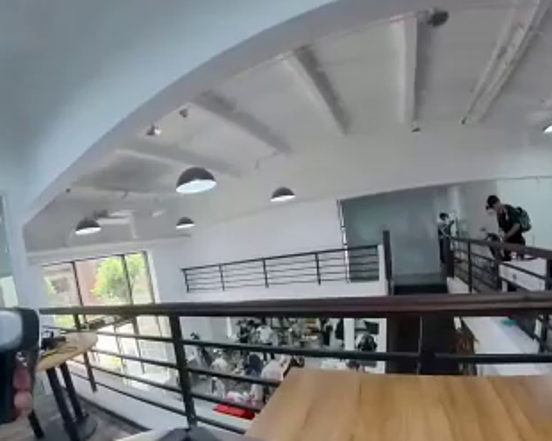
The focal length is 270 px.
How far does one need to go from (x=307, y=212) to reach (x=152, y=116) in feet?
13.978

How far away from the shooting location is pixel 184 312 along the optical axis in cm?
116.0

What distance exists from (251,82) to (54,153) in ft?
8.348

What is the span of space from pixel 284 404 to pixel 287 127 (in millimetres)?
4534

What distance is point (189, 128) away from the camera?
388.8cm

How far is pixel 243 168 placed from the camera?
5.595 meters

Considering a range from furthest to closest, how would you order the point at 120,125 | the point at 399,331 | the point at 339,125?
the point at 339,125 > the point at 399,331 > the point at 120,125

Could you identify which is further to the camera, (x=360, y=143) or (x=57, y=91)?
(x=360, y=143)

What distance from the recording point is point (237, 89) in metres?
3.563

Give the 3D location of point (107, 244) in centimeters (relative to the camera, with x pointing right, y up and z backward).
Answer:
(-338.4, -32.9, -486.9)

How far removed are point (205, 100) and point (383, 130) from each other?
302.9cm

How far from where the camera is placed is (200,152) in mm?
4623

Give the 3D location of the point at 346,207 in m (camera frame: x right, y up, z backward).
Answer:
(1.262, 0.259, -5.209)

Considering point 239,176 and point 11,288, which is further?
point 239,176

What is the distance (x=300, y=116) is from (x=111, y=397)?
175.77 inches

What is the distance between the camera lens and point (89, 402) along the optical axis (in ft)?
4.672

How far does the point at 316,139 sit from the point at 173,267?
4.036 meters

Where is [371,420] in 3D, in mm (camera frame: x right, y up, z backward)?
(258, -442, -540)

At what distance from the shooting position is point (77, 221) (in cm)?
439.0

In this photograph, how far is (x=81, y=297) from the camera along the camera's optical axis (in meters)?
4.368

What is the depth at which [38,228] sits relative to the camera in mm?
3791

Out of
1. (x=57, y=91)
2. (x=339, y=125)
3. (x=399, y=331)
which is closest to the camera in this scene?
(x=57, y=91)

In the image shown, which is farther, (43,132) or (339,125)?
(339,125)
